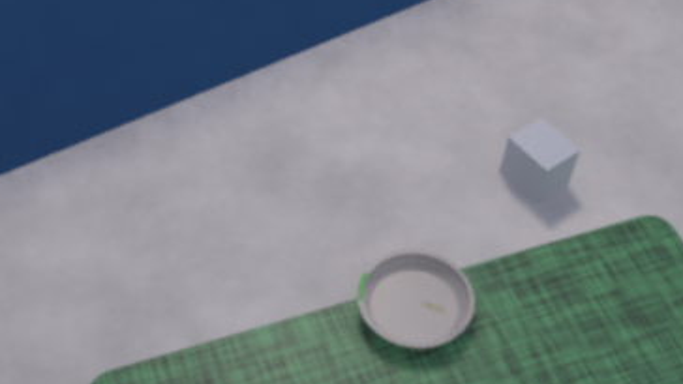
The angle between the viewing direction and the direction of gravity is 40 degrees.
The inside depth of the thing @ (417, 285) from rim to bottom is 0.9 centimetres.
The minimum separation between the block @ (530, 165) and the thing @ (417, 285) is 7.8 centimetres.
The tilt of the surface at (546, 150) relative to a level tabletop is 0 degrees.
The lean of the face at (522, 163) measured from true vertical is 1 degree.
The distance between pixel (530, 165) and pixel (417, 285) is 10.4 centimetres.
